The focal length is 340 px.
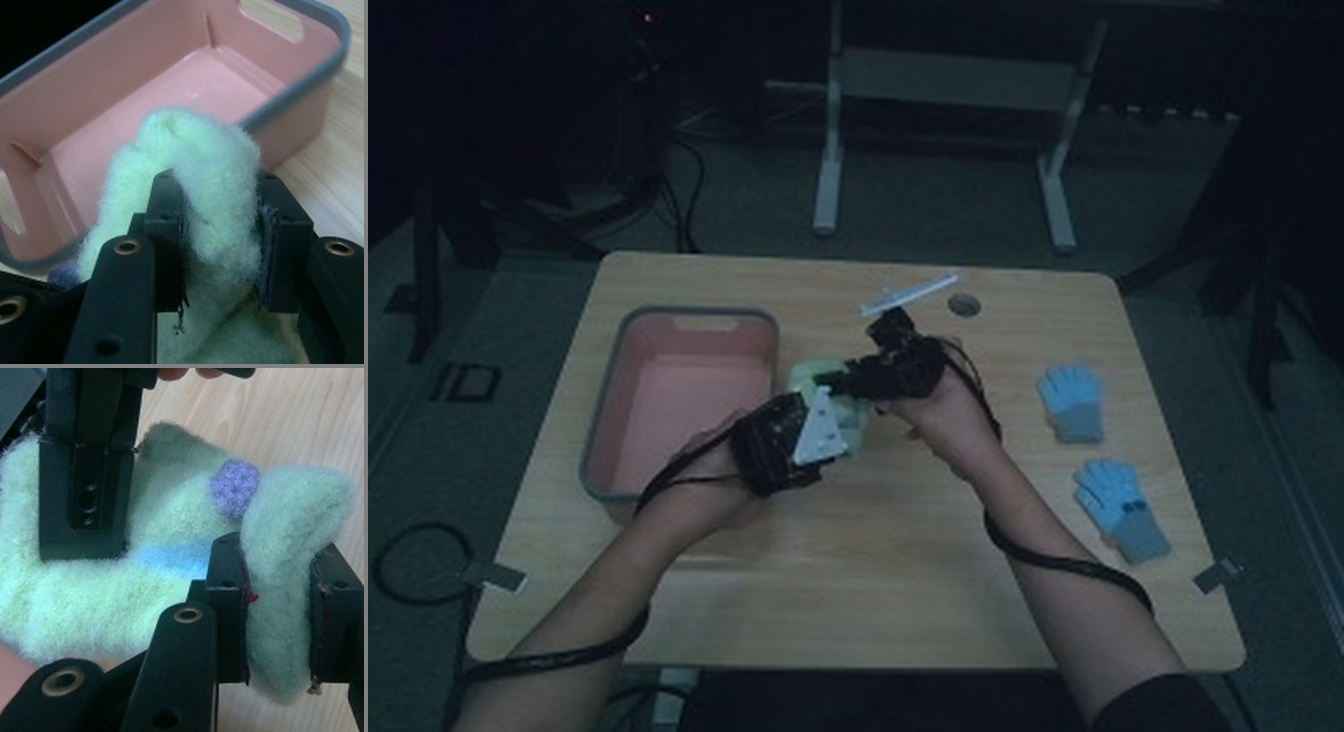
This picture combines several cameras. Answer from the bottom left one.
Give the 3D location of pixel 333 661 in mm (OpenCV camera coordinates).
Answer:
(35, 26, 75)

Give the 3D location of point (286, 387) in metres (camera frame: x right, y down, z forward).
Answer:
(0.098, -0.154, 0.312)

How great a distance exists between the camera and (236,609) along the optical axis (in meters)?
0.074

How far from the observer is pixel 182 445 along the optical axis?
11.0 centimetres

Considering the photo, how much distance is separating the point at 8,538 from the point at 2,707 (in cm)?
22.8

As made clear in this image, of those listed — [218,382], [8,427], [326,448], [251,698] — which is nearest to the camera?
[251,698]

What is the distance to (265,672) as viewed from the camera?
87 mm

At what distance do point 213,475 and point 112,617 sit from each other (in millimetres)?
53

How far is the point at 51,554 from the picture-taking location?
109mm

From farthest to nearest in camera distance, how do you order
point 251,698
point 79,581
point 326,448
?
1. point 326,448
2. point 251,698
3. point 79,581

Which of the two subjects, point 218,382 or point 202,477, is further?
point 218,382

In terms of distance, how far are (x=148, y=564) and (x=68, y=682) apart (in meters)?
0.042

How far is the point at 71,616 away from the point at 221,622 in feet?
0.178

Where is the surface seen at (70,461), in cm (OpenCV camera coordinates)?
(-2.8, -2.3, 9.4)

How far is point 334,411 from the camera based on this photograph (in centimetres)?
27.1

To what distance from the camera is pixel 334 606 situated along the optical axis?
71 millimetres

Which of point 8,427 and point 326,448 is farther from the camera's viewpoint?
point 8,427

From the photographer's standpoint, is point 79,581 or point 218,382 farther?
point 218,382

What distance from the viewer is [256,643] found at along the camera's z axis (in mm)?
87

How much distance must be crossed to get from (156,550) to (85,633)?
0.035 meters

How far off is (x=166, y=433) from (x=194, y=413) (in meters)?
0.280

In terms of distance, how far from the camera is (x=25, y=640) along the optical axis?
11.3 centimetres

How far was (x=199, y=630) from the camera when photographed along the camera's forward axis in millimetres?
66
